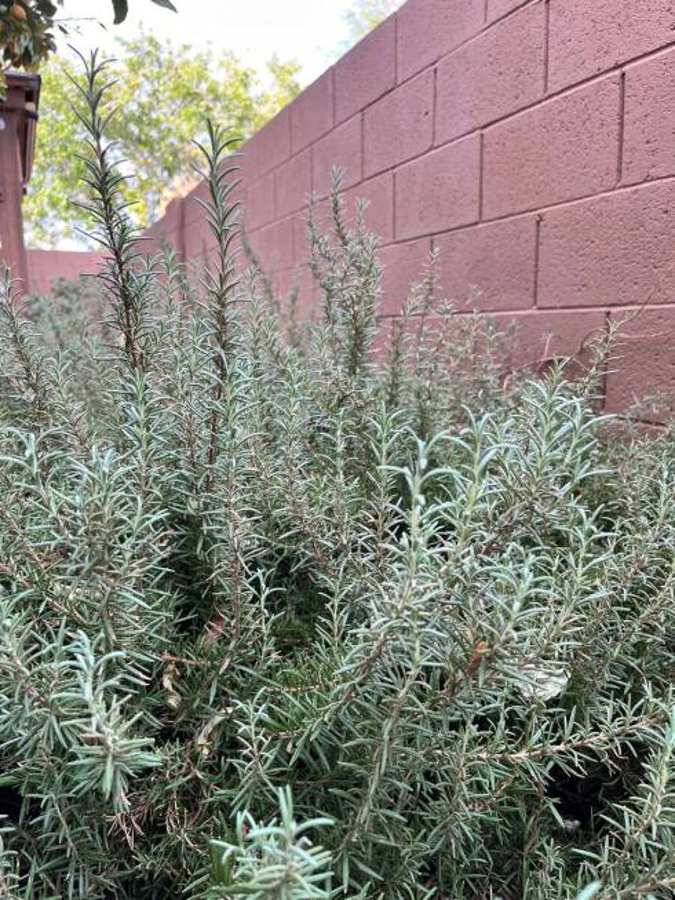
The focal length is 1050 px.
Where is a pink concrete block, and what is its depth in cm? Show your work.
Location: (554, 150)
Endpoints: (484, 199), (619, 106)
Apparent span = sqrt((619 - 484)**2 + (199 - 106)**2) = 164 px
Physical span ~ 32.0 cm
Distance = focal length * physical span / apparent span = 1050 * 32.0 / 164 = 204.9 cm
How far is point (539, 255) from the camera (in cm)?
211.5
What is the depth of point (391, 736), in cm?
110.3
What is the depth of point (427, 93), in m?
2.500
